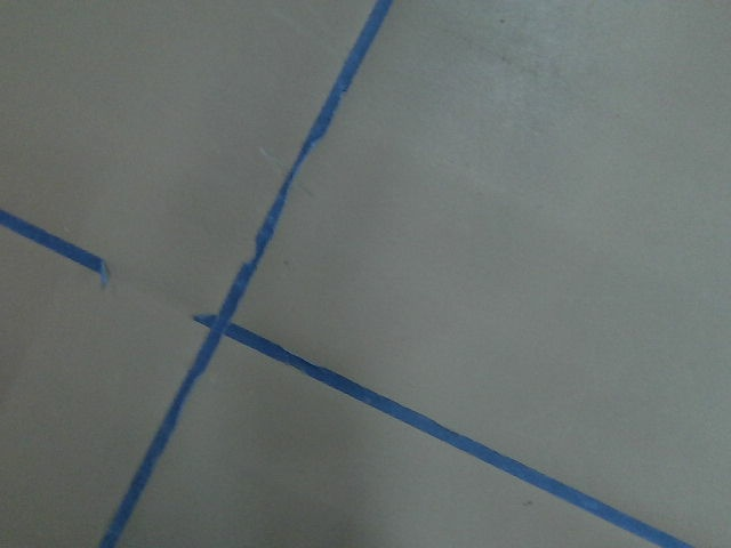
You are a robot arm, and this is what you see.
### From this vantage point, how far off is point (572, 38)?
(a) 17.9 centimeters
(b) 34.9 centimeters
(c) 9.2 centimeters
b

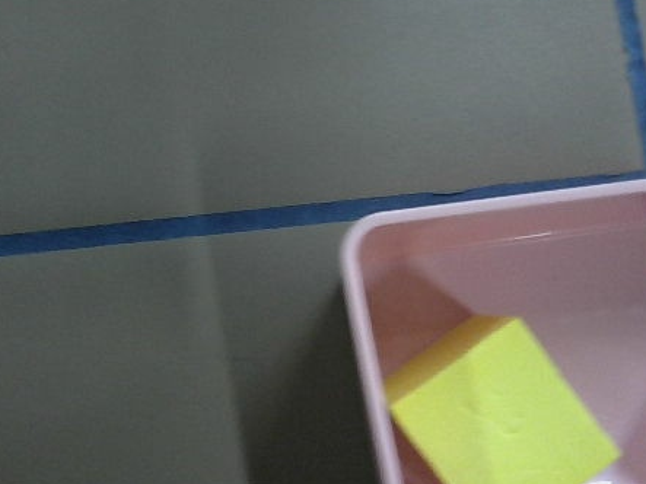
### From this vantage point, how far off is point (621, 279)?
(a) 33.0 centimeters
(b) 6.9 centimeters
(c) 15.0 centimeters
a

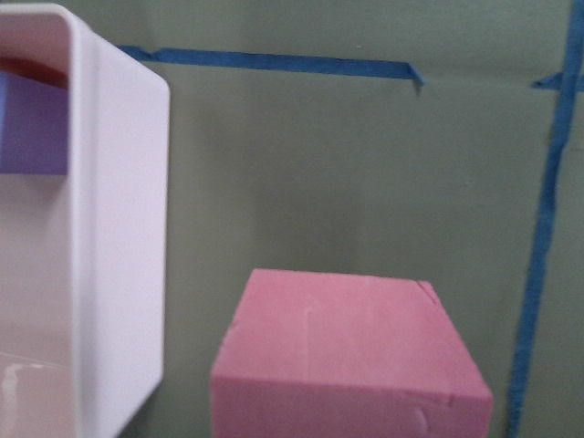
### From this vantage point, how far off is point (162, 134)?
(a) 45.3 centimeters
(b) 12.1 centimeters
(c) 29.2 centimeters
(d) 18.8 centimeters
c

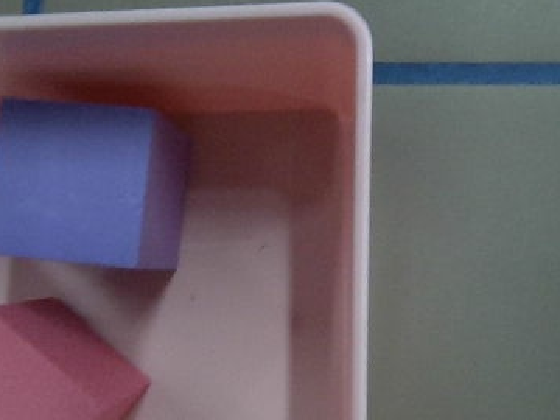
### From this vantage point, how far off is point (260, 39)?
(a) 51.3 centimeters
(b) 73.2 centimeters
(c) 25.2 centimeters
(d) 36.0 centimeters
c

